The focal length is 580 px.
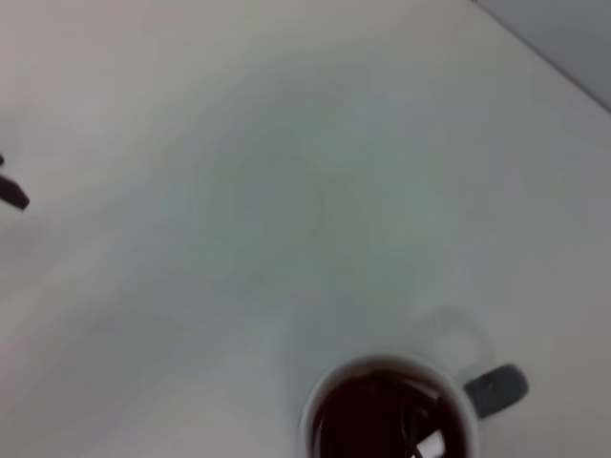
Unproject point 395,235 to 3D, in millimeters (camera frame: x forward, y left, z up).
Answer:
(384, -56, -3)

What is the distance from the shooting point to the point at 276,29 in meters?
0.469

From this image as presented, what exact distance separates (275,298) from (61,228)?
166 mm

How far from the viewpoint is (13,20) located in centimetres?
50.6

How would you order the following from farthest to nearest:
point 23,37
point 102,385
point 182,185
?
point 23,37, point 182,185, point 102,385

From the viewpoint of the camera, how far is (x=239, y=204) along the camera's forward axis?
40.7 cm

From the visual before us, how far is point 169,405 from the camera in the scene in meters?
0.356

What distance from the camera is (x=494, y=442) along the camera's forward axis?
0.328m

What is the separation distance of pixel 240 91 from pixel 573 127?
0.243 m

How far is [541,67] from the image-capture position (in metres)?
0.424

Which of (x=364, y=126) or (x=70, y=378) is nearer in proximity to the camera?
(x=70, y=378)

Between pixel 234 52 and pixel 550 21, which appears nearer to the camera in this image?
pixel 550 21

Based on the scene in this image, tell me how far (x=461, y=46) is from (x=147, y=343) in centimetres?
31.3

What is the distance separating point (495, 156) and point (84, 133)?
305 millimetres

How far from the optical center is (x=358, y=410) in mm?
286

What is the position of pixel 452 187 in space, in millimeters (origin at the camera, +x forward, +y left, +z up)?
(394, -96, 29)

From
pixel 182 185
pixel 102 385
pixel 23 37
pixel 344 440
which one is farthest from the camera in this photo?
pixel 23 37

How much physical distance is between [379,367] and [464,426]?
0.045 metres

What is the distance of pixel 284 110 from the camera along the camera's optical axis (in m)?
0.436

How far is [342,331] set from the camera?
362 millimetres

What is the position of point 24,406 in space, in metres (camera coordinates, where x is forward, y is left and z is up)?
(0.366, 0.180, -0.111)

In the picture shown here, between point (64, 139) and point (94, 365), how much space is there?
18.0 cm
